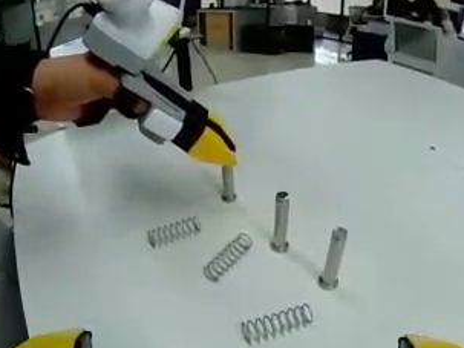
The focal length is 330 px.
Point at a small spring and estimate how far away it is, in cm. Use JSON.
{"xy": [169, 233], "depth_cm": 32.1}
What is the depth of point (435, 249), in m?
0.29
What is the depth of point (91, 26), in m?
0.23
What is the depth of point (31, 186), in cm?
40.9
